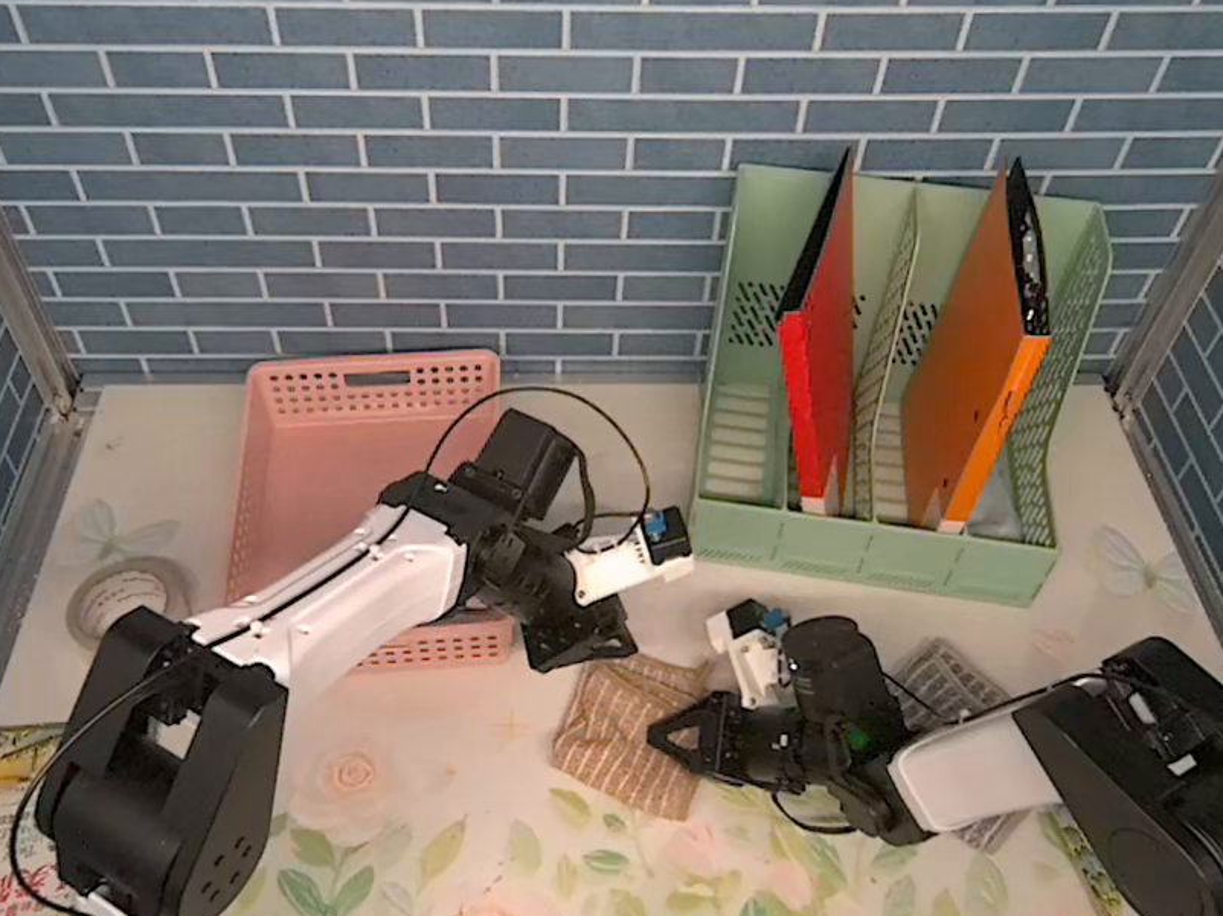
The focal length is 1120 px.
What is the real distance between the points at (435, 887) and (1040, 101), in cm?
85.4
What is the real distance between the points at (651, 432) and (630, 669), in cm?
28.4
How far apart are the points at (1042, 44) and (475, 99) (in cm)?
49.5
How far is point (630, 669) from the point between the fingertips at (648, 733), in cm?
6.1
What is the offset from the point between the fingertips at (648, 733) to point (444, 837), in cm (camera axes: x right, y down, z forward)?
-16.9, 7.3, -4.9
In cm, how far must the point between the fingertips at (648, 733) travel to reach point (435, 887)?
21.6
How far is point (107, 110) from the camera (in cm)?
101.3
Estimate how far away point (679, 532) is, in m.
0.798
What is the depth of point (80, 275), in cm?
115.8
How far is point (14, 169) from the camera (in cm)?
106.2
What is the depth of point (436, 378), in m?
1.162
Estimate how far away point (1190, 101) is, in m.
1.015
